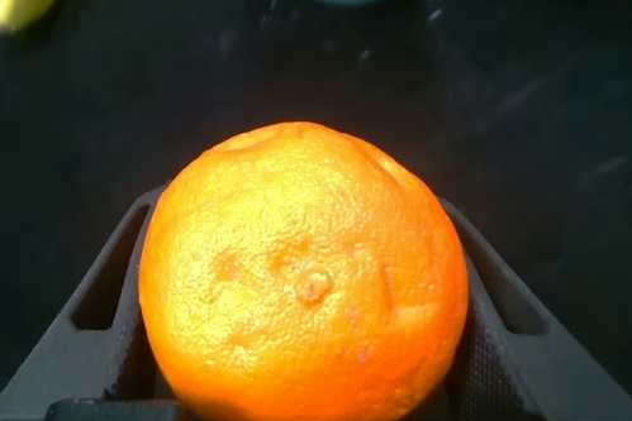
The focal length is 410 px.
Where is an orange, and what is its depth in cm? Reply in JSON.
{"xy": [304, 291], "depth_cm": 6.6}
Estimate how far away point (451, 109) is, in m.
0.167
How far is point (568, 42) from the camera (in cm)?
17.1
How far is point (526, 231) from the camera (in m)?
0.150
